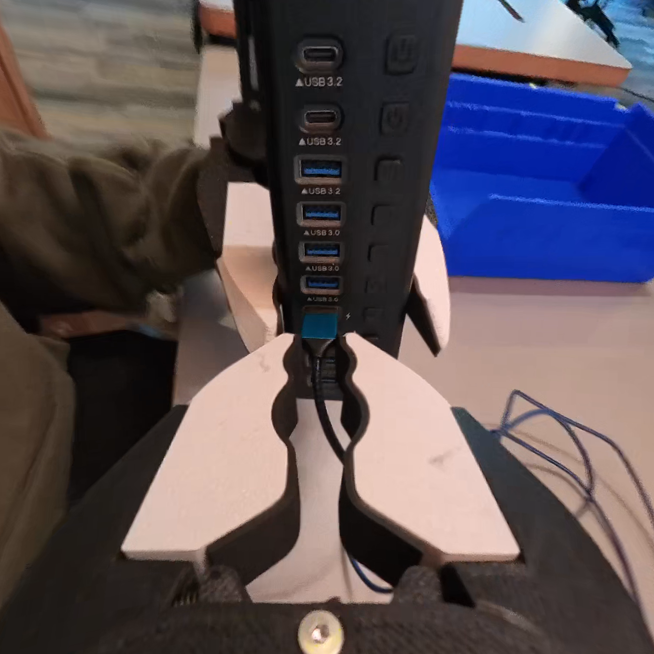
Q: Where along the depth axis is the teal USB plug seen at (x=319, y=327), counting from the camera? Measure in inches.
A: about 5.7 inches
Q: Where along the depth axis is the grey table seen at (x=559, y=352), counting from the camera? Measure in inches.
A: about 15.0 inches
Q: Where along the depth axis is the spot at pixel (x=200, y=149), counting from the camera? Measure in inches.
A: about 10.5 inches
Q: Where along the depth axis is the spot at pixel (x=132, y=37), counting from the camera? Measure in inches.
A: about 87.8 inches
Q: Where along the depth axis is the spot at pixel (x=371, y=207), counting from the camera? Measure in inches.
A: about 5.0 inches
Q: Where along the depth axis is the tall black USB hub seen at (x=351, y=102), counting from the camera? Measure in inches.
A: about 4.2 inches
